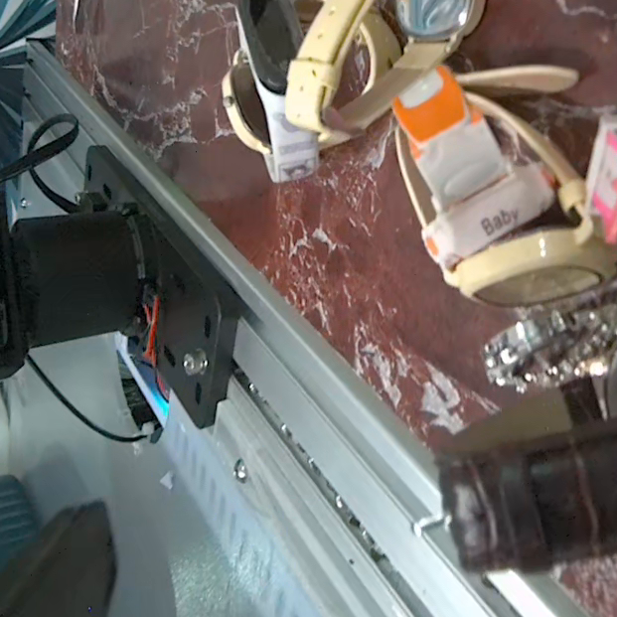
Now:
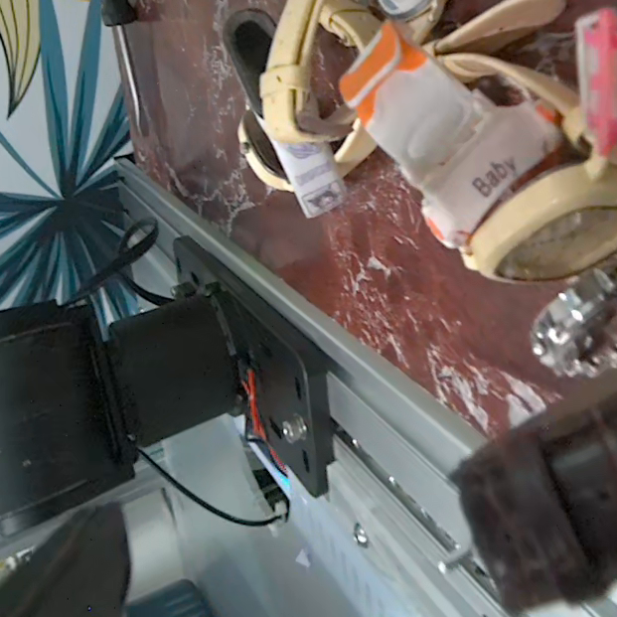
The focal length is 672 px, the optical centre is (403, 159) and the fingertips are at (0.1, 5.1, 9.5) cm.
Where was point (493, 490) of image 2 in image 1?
[481, 480]
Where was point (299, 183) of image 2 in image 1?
[280, 151]
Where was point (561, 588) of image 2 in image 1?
[521, 562]
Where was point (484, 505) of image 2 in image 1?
[472, 489]
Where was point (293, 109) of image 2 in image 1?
[320, 104]
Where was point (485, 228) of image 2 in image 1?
[477, 257]
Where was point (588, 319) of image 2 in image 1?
[537, 347]
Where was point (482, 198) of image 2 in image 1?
[484, 234]
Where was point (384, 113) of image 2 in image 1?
[435, 154]
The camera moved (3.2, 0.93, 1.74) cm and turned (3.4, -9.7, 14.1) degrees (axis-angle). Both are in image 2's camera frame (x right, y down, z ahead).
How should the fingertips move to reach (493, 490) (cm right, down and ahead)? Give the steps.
In image 1: (481, 480)
Lens distortion: small
Without the rotation = (481, 480) rotated by (-3.4, 9.7, -14.1) degrees = (691, 501)
Disparity in x = 691 - 493 = 198 px
Pixels from centre = 691 - 403 = 288 px
Depth = (focal length * move right - pixels from centre * move ahead) / disparity = (672 * 3.2 - 288 * 1.74) / 198 = (2150.4 - 501.12) / 198 = 1649.28 / 198 = 8.3 cm
Right of the camera ~ 1.1 cm
Down from the camera ~ 3.8 cm
From the fingertips = (right, down, depth) - fingertips = (1.1, 3.8, 8.3) - (0.1, 5.1, 9.5) = (1.0, -1.3, -1.2) cm
Would the fingertips close on that exact spot? maybe
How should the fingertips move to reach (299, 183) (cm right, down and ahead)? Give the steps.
In image 1: (280, 151)
Lens distortion: small
Without the rotation = (280, 151) rotated by (-3.4, 9.7, -14.1) degrees = (400, 206)
Disparity in x = 400 - 299 = 101 px
Pixels from centre = 400 - 403 = -3 px
Depth = (focal length * move right - pixels from centre * move ahead) / disparity = (672 * 3.2 - (-3) * 1.74) / 101 = (2150.4 - (-5.22)) / 101 = 2155.62 / 101 = 21.3 cm
Right of the camera = (x - centre x) * depth / focal length = (299 - 403) * 21.3 / 672 = -3.3 cm
Down from the camera = (y - centre y) * depth / focal length = (183 - 159) * 21.3 / 672 = 0.8 cm
From the fingertips = (right, down, depth) - fingertips = (-3.3, 0.8, 21.3) - (0.1, 5.1, 9.5) = (-3.4, -4.3, 11.8) cm
Would the fingertips close on that exact spot? no
